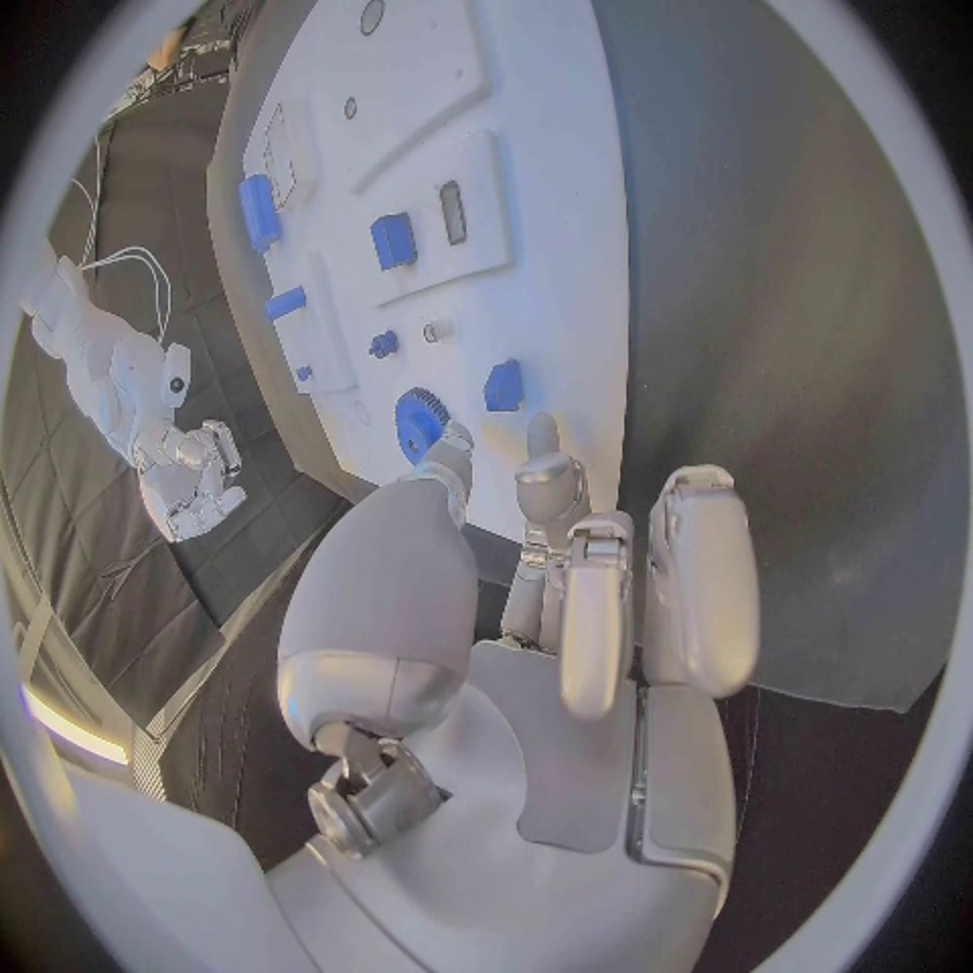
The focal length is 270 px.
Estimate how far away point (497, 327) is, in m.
0.14
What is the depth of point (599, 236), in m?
0.09
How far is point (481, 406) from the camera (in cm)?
17.0
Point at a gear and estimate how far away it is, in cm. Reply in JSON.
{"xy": [420, 426], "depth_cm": 19.0}
